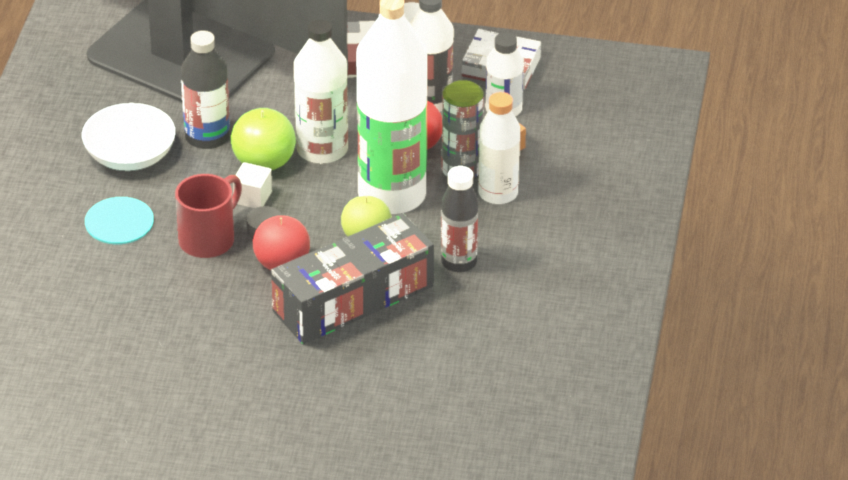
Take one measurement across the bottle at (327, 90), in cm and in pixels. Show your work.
True size ≈ 6.8 cm
Edges: (295, 92), (346, 90)
Size in pixels = √((346 − 295)² + (92 − 90)²) = 51 px
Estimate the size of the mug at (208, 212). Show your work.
True size ≈ 10.6 cm
Edges: (208, 174), (208, 257)
Size in pixels = 257 − 174 = 83 px
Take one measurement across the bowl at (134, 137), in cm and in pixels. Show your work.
True size ≈ 11.8 cm
Edges: (83, 137), (173, 137)
Size in pixels = 173 − 83 = 90 px
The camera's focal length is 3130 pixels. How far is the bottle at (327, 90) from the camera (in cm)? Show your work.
Distance from the camera = focal length × true size / size in pixels = 3130 × 6.8 / 51 = 417.3 cm
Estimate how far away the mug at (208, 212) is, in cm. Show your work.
Distance from the camera = focal length × true size / size in pixels = 3130 × 10.6 / 83 = 399.7 cm
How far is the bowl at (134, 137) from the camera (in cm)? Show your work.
Distance from the camera = focal length × true size / size in pixels = 3130 × 11.8 / 90 = 410.4 cm
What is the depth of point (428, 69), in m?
4.155
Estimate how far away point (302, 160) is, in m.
4.131
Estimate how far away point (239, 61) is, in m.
4.269
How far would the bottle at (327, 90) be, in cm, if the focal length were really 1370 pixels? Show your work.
Distance from the camera = focal length × true size / size in pixels = 1370 × 6.8 / 51 = 182.7 cm
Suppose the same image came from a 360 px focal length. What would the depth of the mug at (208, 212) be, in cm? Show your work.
Distance from the camera = focal length × true size / size in pixels = 360 × 10.6 / 83 = 46.0 cm
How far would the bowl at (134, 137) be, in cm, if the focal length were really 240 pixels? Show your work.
Distance from the camera = focal length × true size / size in pixels = 240 × 11.8 / 90 = 31.5 cm
